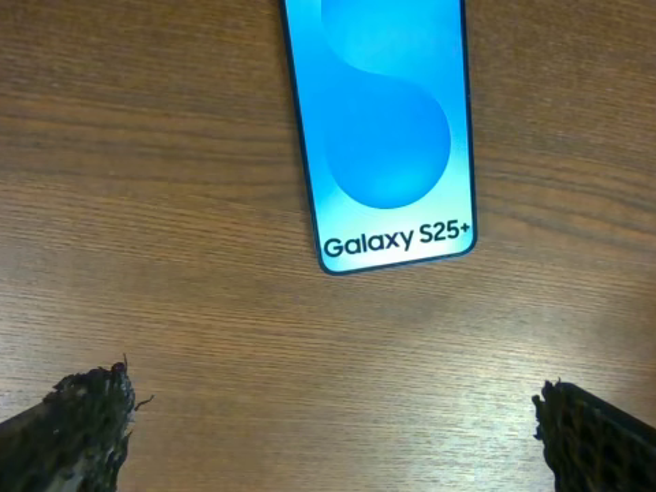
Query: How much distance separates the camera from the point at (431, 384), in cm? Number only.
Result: 23.3
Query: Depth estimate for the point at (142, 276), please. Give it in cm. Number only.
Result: 20.4
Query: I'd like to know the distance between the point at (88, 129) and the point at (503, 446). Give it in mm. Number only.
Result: 264
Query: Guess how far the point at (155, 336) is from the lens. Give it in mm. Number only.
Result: 211
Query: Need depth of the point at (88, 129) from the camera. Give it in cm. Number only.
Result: 18.8
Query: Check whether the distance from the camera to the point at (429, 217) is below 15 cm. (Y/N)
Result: N
